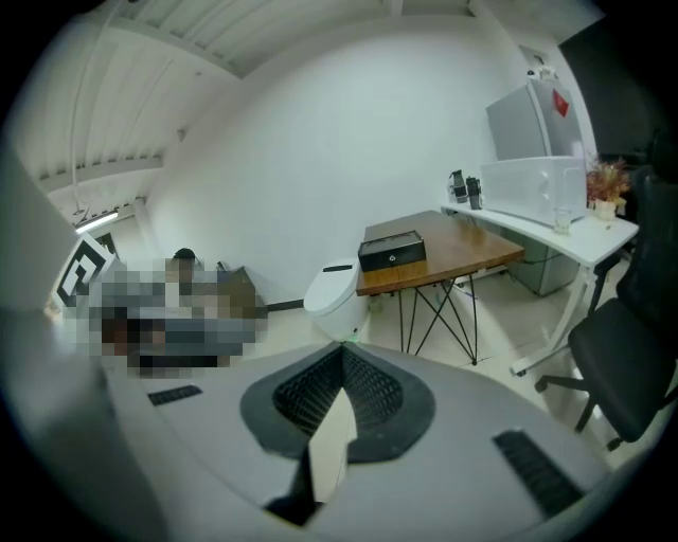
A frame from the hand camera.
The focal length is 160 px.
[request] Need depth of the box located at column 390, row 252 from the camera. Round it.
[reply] 56 centimetres.
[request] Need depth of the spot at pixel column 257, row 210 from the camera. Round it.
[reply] 150 centimetres.
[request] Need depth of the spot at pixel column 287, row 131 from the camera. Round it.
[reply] 113 centimetres.
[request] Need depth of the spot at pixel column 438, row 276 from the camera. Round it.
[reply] 45 centimetres.
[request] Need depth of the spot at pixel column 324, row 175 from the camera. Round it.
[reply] 126 centimetres.
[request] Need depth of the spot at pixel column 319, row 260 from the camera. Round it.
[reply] 163 centimetres.
